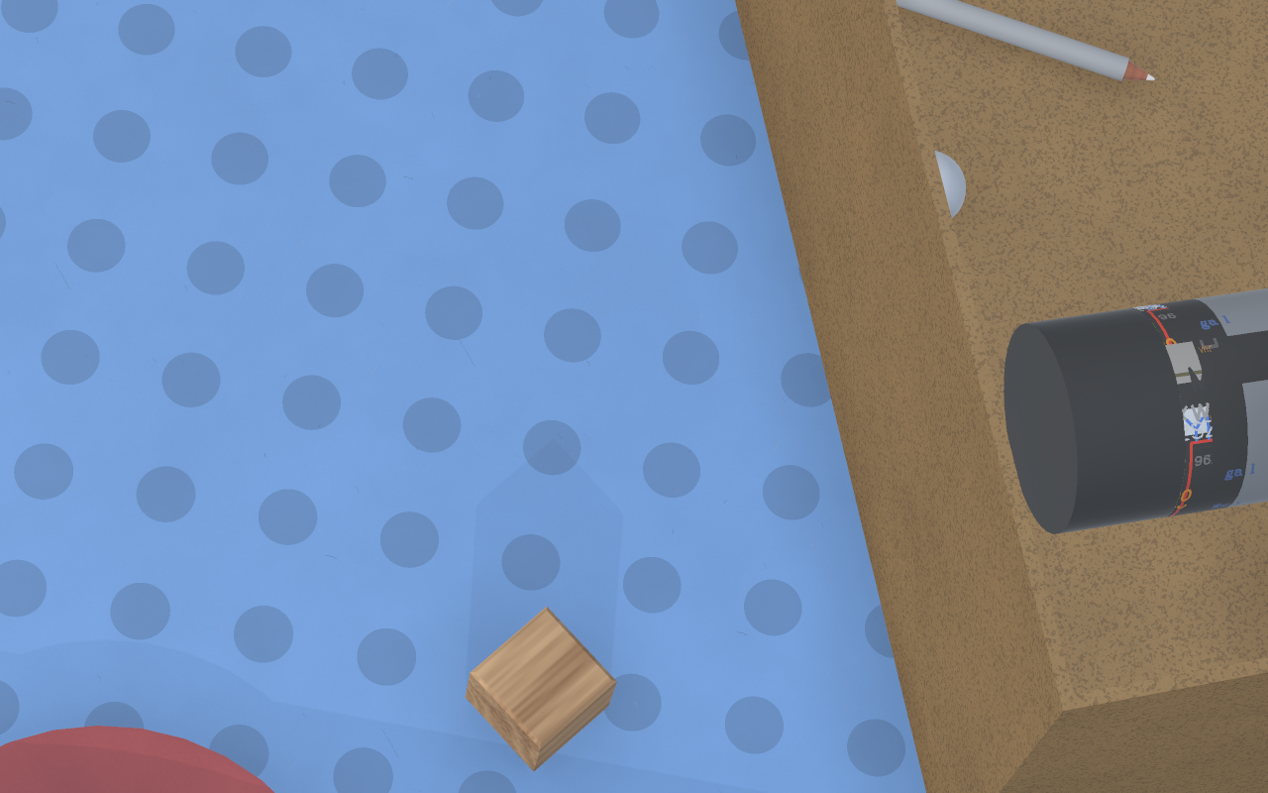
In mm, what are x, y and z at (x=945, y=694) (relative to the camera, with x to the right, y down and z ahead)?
(110, 105, 1327)

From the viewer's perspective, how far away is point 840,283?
4.537 ft

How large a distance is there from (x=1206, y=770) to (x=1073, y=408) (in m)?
0.14

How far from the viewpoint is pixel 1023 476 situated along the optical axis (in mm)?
1366

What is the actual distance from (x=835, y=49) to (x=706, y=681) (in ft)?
0.79

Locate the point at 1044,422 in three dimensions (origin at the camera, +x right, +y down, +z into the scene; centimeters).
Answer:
(14.6, 0.9, 133.4)

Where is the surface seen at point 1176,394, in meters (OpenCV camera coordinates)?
(0.189, -0.001, 1.312)

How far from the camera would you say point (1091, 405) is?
1306mm

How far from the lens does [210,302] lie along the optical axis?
1.42 m

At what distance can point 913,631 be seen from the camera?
4.463 ft

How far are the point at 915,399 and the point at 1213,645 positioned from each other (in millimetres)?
191

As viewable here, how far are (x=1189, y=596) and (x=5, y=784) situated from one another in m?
0.45

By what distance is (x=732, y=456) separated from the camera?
4.665 feet

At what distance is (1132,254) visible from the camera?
146.2 centimetres

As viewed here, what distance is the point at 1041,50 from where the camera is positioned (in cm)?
148.0

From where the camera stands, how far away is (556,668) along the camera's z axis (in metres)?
1.35

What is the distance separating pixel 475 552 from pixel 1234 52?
1.208 feet

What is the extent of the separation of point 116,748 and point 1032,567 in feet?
1.17
